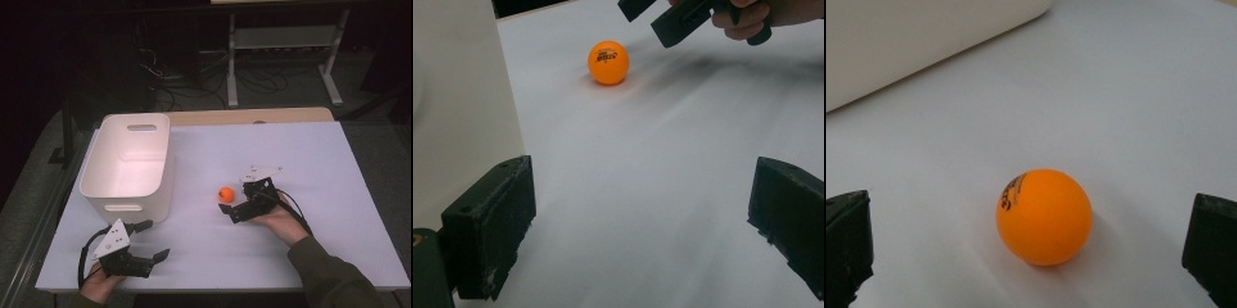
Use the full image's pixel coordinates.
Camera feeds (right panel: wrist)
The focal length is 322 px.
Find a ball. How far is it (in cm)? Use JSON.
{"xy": [1043, 216], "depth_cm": 12.0}
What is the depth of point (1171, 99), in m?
0.205
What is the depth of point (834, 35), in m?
0.178
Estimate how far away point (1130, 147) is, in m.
0.182
